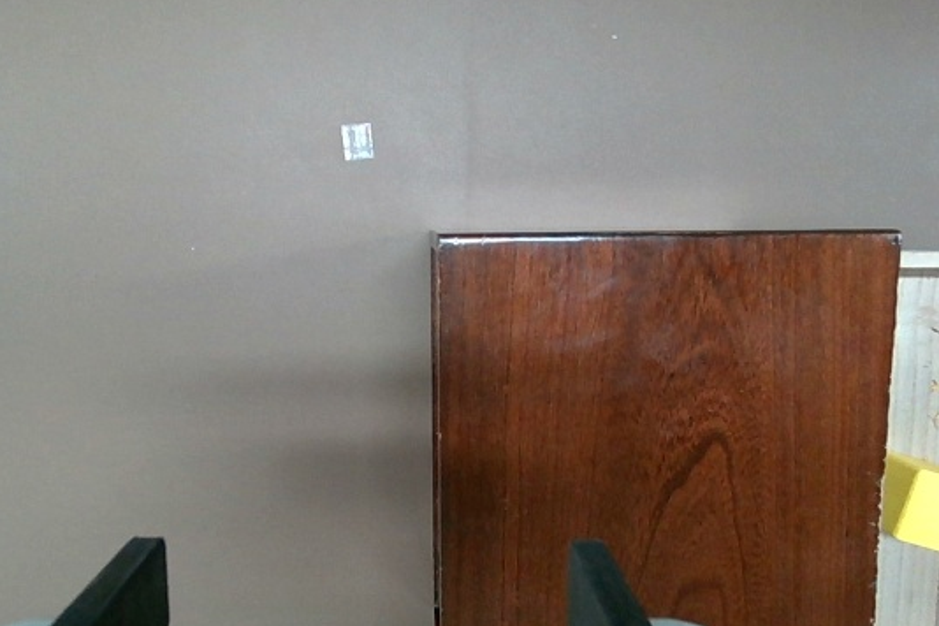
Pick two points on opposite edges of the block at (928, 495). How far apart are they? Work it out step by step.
Real size ≈ 5.3 cm
Opposite edges: (915, 546), (937, 466)
Size in the image = √((937 − 915)² + (546 − 466)²) = 83 px
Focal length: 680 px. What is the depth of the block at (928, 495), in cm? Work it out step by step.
Distance from the camera = focal length × real size ÷ size in the image = 680 × 5.3 ÷ 83 = 43.4 cm
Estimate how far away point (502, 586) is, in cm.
39.2
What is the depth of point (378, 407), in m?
0.592
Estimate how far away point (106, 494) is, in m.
0.598
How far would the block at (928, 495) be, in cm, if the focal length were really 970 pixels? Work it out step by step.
Distance from the camera = focal length × real size ÷ size in the image = 970 × 5.3 ÷ 83 = 61.9 cm
